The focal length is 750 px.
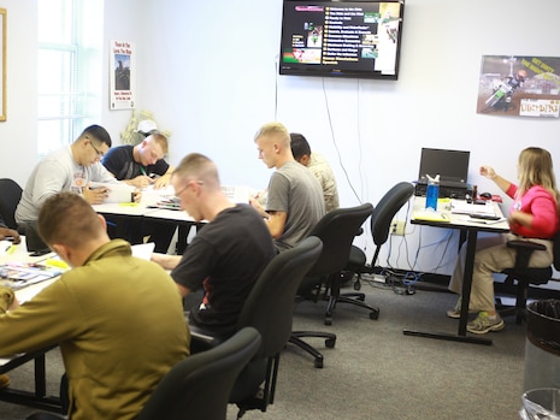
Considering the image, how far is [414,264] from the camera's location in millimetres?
6382

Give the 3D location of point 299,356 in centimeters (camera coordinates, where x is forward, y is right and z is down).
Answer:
(431, 11, 85)

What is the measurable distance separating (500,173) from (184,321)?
4586 mm

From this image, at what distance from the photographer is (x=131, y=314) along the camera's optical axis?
72.9 inches

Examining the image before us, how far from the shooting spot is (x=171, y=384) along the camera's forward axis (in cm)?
168

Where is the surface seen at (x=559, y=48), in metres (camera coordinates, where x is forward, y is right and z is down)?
(5.89, 2.13, -1.23)

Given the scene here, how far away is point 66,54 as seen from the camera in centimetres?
601

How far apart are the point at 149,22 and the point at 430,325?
3689 mm

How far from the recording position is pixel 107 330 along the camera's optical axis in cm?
184

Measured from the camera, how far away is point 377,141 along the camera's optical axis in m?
6.31

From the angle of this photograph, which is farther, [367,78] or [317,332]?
[367,78]

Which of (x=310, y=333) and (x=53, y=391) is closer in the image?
(x=53, y=391)

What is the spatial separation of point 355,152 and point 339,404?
3.06 meters

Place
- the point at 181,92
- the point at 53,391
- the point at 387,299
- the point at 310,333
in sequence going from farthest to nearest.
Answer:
the point at 181,92, the point at 387,299, the point at 310,333, the point at 53,391

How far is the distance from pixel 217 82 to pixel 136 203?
215cm

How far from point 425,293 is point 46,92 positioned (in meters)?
3.39

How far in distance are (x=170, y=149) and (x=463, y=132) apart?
8.48ft

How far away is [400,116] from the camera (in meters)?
6.24

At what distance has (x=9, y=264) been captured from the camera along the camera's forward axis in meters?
2.90

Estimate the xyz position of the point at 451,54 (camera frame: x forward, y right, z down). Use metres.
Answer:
(6.08, 1.36, -1.24)

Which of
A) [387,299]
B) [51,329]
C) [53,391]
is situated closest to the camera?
[51,329]

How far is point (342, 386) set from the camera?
392 centimetres

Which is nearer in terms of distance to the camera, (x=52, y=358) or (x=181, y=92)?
(x=52, y=358)
